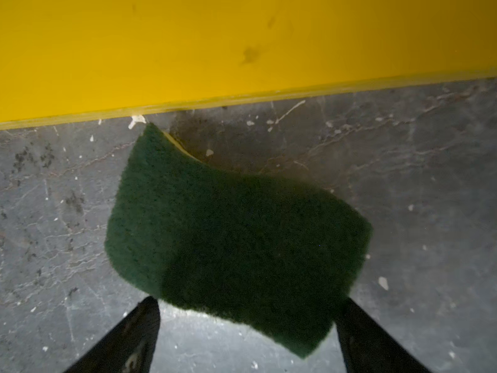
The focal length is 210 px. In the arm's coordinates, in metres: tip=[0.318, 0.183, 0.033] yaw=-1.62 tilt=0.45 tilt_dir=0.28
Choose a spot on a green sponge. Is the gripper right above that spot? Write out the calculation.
Green sponge: pixel (247, 249)
Spot straight below the gripper: (245, 306)
Gap right in the picture ≈ 0.001 m
Gap up in the picture ≈ 0.026 m
Picture right, in the arm's axes = (cos(yaw), sin(yaw)) = (cos(-1.62), sin(-1.62)) = (-0.049, -0.999)
Picture up, in the arm's axes = (-sin(yaw), cos(yaw)) = (0.999, -0.049)
Move = gap right × picture right + gap up × picture up = 0.001 × (-0.049, -0.999) + 0.026 × (0.999, -0.049) = (0.026, -0.002) m
Goal = tip + move = (0.318, 0.183) + (0.026, -0.002) = (0.344, 0.181) m
Length of the move = √(0.026² + (-0.002)²) = 0.026 m
Lined up (within 0.02 m)? 0.026 ≥ 0.02, so no
